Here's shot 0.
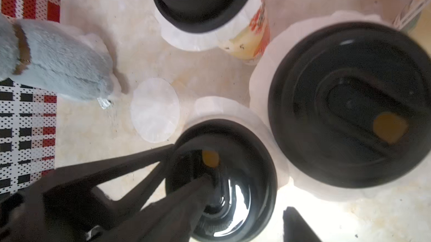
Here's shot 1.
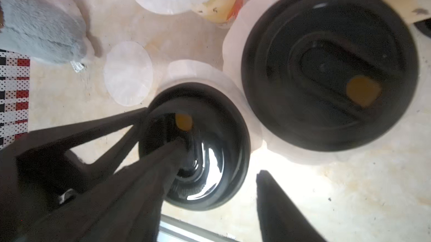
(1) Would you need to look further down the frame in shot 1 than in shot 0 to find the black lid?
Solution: No
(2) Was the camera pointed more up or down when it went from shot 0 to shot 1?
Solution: Down
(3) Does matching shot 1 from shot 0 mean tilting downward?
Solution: Yes
